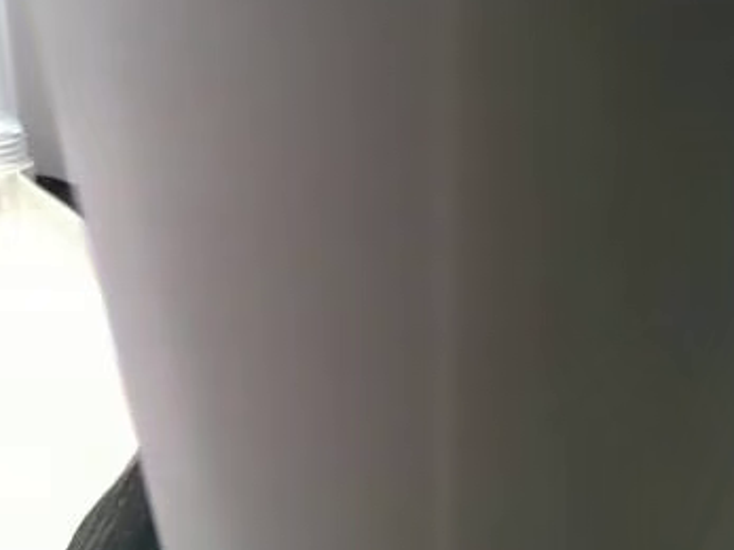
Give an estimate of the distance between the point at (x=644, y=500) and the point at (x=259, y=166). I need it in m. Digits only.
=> 0.031
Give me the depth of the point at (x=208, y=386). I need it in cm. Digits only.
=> 5.7
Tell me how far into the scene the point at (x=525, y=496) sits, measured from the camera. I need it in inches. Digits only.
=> 2.0
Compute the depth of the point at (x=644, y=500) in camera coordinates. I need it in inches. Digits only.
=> 2.0
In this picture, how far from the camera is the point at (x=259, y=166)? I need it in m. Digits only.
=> 0.049
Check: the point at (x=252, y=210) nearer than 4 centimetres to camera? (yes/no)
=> no
